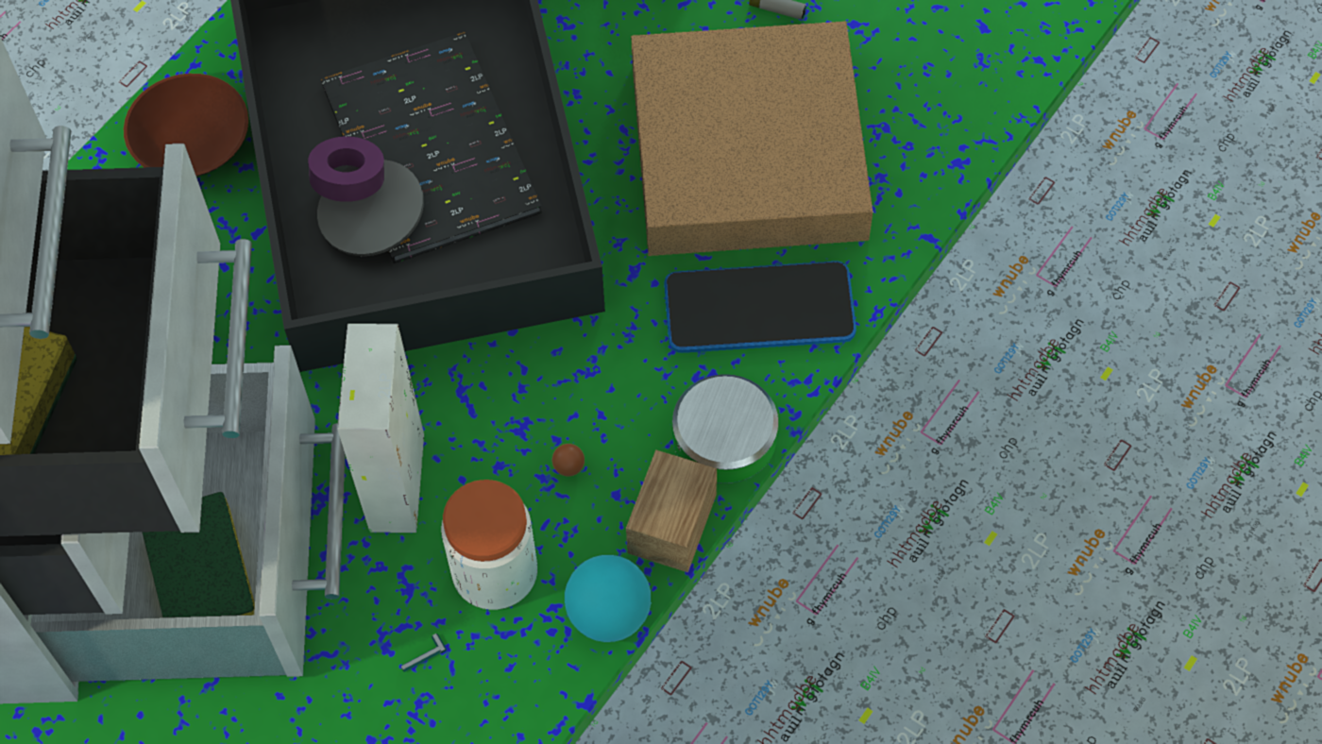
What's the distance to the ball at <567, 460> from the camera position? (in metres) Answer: 1.79
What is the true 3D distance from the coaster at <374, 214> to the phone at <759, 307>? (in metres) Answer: 0.34
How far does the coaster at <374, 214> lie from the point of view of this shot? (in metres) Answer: 1.91
